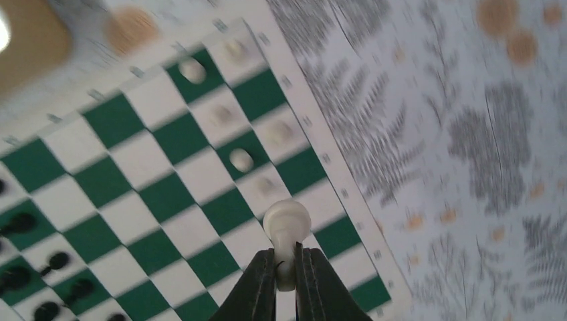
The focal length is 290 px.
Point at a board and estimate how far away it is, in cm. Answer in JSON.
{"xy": [124, 180], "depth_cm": 23.7}
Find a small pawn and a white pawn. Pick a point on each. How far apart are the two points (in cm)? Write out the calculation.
Small pawn: pixel (59, 259), depth ≈ 24.2 cm
White pawn: pixel (192, 69), depth ≈ 22.4 cm
Difference across the image ≈ 19.5 cm
Depth difference = 24.2 - 22.4 = 1.8 cm
Distance = √(difference across the image² + depth difference²) = √(19.5² + 1.8²) = 19.6 cm
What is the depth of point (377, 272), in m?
0.283
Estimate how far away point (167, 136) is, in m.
0.234
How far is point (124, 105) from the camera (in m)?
0.226
